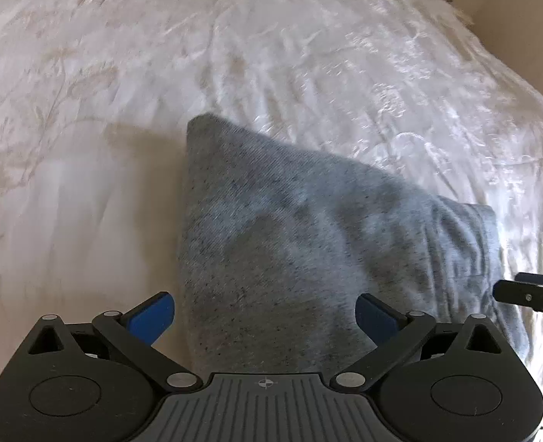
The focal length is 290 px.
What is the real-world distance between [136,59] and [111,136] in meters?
0.095

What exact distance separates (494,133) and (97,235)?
1.835ft

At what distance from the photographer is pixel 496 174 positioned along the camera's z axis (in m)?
0.309

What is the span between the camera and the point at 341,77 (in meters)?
0.275

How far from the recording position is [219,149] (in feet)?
0.624

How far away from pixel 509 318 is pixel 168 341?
1.058 ft

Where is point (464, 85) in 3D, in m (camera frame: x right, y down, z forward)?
(0.366, -0.260, 0.409)

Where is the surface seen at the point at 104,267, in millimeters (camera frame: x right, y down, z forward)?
(-104, 28, 156)

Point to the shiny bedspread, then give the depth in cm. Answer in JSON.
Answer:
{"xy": [401, 89], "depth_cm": 30.7}

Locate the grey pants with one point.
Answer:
(286, 242)

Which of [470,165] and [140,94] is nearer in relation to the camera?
[140,94]

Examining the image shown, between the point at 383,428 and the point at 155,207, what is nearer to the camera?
the point at 383,428

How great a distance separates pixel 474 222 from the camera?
0.788 feet

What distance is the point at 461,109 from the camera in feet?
1.154

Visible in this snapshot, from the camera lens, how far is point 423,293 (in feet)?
0.625

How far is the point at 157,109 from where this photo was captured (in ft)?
0.669

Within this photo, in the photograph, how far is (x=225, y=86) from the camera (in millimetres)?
224

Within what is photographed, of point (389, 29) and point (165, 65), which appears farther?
point (389, 29)

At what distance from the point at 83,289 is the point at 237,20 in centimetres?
32.0
